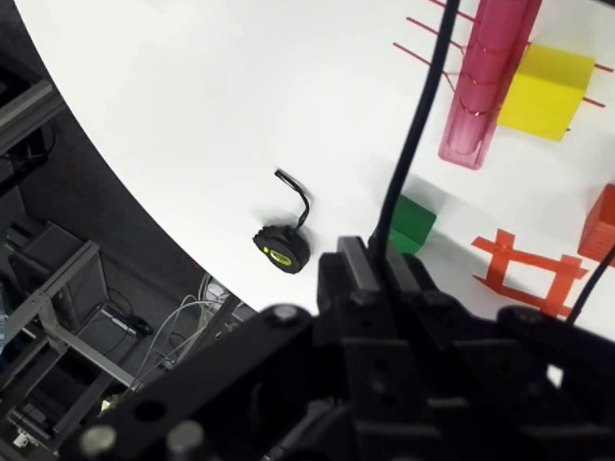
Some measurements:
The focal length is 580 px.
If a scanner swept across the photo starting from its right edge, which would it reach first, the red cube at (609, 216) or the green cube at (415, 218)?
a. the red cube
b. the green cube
a
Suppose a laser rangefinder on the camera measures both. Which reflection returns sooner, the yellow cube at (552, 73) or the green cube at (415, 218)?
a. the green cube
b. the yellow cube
b
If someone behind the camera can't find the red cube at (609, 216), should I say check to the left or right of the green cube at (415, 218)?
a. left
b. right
b
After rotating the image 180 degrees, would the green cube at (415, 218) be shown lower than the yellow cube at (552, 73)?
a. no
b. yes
a
